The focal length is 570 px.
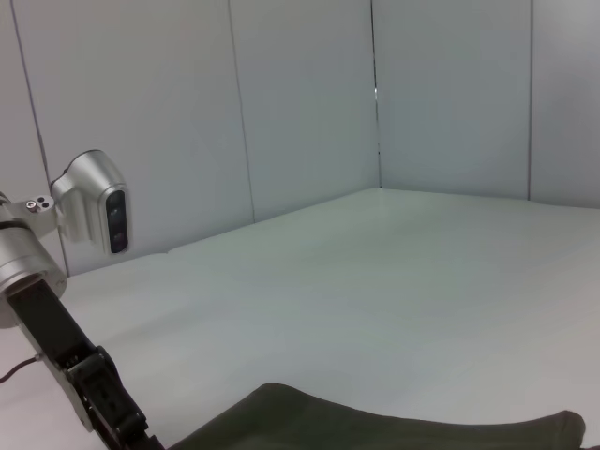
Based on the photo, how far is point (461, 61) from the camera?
1169mm

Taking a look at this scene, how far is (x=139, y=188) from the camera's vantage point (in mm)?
1001

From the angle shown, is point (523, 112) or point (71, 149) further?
point (523, 112)

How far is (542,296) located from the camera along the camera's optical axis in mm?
673

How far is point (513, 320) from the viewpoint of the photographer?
619 millimetres

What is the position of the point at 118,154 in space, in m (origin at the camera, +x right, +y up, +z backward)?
(-0.317, 0.125, -0.968)

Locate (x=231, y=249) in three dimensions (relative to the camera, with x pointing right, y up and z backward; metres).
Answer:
(-0.130, -0.039, -0.992)

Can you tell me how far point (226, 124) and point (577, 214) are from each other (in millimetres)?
664

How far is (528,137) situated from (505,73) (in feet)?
0.427

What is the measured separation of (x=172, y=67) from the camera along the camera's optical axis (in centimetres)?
101.0

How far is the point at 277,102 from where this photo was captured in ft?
3.870

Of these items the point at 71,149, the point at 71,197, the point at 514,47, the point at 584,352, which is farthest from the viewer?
the point at 514,47

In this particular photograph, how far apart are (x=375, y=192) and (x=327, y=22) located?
402 millimetres

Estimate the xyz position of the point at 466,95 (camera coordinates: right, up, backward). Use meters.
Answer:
(0.333, 0.274, -1.182)

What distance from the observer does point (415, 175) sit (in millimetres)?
1339

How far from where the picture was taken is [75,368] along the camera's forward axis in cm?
37.4

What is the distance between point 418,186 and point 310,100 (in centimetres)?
32.7

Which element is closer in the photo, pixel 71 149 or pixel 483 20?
pixel 71 149

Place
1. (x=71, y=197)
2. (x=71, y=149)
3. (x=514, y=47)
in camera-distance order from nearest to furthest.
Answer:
1. (x=71, y=197)
2. (x=71, y=149)
3. (x=514, y=47)

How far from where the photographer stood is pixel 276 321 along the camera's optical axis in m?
0.671

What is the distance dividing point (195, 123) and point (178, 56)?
119 mm

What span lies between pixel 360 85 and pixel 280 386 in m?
0.956

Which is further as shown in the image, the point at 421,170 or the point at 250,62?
the point at 421,170
